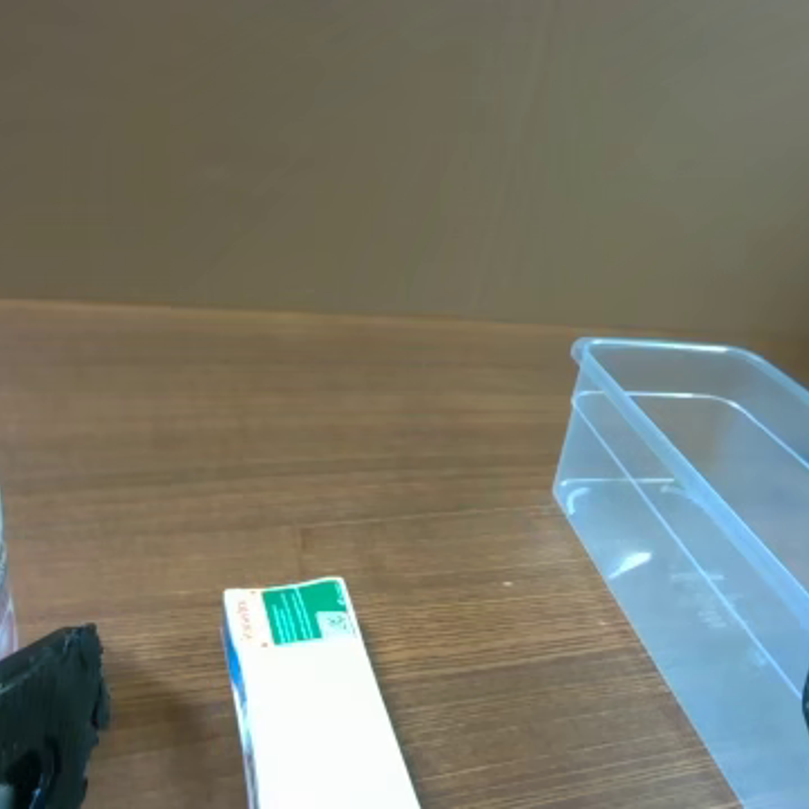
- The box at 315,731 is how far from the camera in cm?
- about 24.9 cm
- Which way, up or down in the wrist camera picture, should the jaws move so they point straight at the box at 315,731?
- down
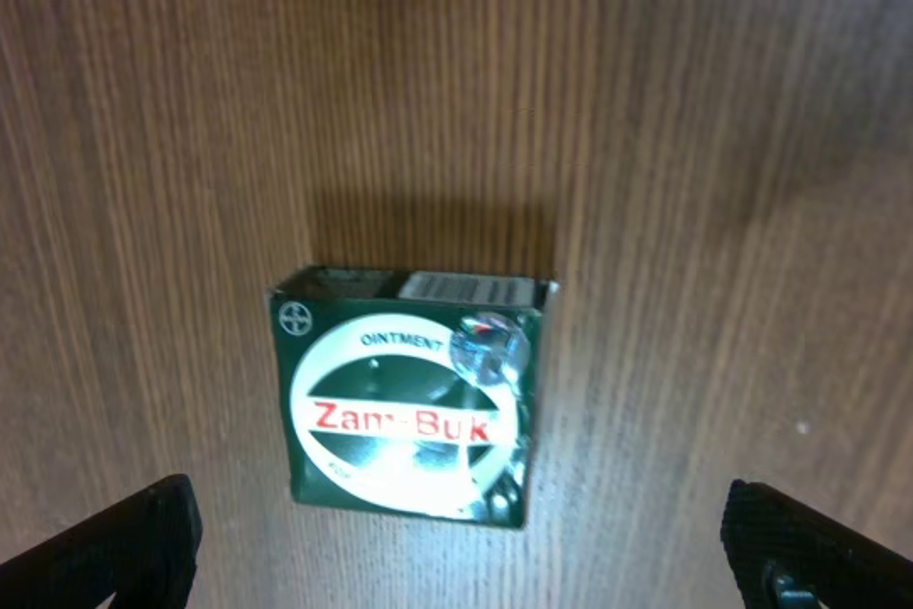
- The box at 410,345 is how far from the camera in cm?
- about 12.7 cm
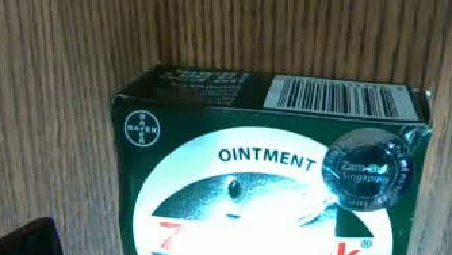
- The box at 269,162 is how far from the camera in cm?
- about 8.8 cm
